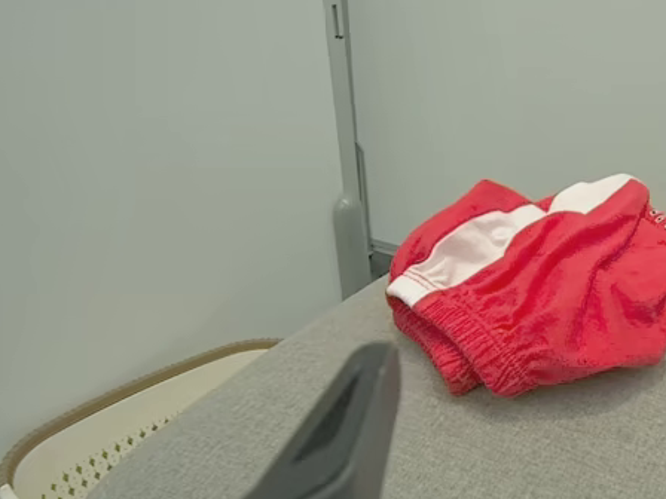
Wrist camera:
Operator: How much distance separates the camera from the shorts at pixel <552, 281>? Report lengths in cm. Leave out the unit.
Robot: 34.6
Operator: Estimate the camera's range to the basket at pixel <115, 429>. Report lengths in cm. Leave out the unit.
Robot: 79.5
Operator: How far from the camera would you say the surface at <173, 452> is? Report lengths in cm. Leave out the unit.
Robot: 36.7
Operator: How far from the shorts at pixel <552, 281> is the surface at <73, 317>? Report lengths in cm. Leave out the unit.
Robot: 53.4
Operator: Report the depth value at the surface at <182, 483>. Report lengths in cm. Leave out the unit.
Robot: 34.4
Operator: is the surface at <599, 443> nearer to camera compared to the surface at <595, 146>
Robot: yes
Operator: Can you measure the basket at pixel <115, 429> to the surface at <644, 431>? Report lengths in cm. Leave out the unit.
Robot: 62.1
